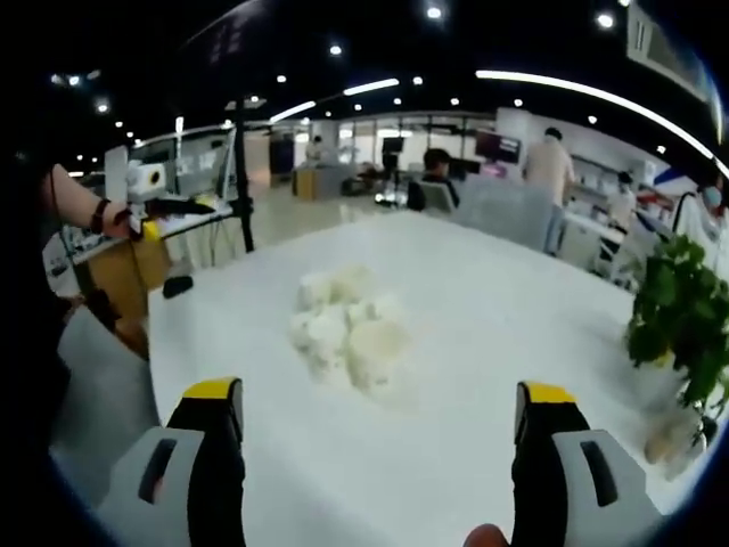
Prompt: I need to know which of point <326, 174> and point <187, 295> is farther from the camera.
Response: point <326, 174>

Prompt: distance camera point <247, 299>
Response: 18.8 inches

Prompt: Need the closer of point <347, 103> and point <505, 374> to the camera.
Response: point <505, 374>

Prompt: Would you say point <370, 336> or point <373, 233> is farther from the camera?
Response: point <373, 233>

